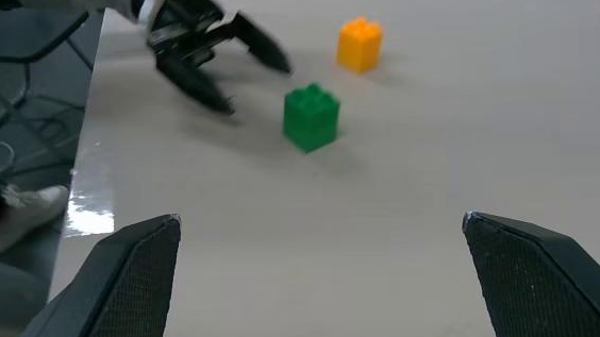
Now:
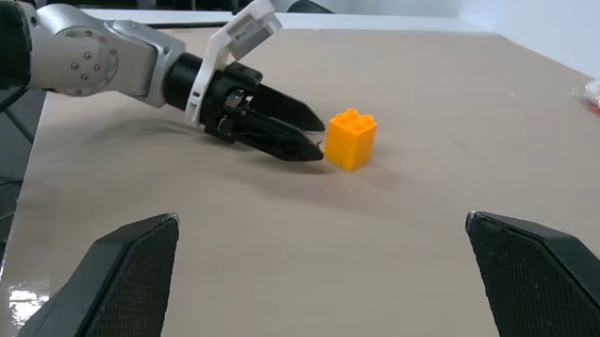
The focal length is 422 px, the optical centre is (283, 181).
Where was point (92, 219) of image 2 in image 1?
[106, 87]
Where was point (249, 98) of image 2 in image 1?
moved
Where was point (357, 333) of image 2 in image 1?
[297, 159]
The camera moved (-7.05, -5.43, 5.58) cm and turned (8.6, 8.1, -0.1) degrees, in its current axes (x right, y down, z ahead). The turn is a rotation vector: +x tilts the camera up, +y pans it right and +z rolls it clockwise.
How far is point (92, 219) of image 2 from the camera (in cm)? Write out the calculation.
In image 1: (106, 87)
Lens distortion: small
Corrected for the turn = (106, 87) rotated by (-8.6, -8.1, 0.1) degrees = (36, 147)
Shift in y = 147 - 219 = -72 px
Pixels from centre = 147 - 181 = -34 px
Depth = (focal length * move down - pixels from centre * move ahead) / shift = (422 * (-5.43) - (-34) * 5.58) / (-72) = (-2291.46 - (-189.72)) / (-72) = -2101.74 / (-72) = 29.2 cm
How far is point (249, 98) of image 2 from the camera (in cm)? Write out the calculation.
In image 1: it moved, so can't triangulate
Depth ~ 34.8 cm
